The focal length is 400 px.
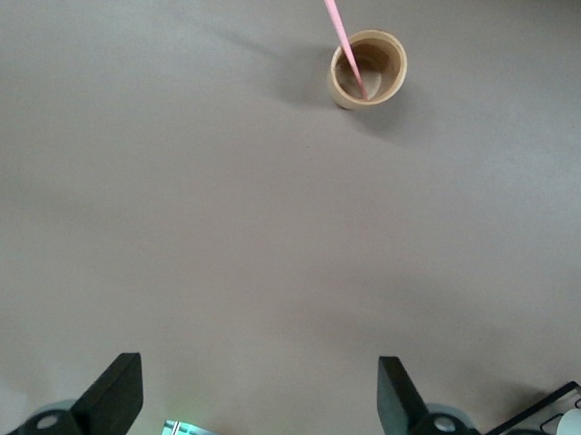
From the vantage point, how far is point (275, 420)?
680 mm

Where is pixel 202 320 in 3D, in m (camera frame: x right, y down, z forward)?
(-0.141, 0.164, 0.644)

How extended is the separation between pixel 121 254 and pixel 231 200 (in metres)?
0.196

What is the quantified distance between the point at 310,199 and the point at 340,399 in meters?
0.341

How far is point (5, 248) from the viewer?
62.7 cm

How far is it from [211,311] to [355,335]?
0.232 meters

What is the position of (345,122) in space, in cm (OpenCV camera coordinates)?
(7.8, -13.6, 57.4)

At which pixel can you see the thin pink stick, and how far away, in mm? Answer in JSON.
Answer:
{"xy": [342, 37], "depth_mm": 415}

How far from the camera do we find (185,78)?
1.860 feet

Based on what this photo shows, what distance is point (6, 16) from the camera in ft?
1.820

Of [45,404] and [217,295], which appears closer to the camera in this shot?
[217,295]

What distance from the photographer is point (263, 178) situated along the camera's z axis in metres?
0.594

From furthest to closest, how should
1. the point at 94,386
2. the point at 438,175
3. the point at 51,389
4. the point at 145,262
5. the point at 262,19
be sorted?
1. the point at 51,389
2. the point at 145,262
3. the point at 438,175
4. the point at 262,19
5. the point at 94,386

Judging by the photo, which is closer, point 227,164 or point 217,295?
point 227,164

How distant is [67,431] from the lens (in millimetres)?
102

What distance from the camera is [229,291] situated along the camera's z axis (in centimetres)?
63.3

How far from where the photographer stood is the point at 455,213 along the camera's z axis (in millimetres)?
597

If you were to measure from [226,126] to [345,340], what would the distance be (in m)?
0.380
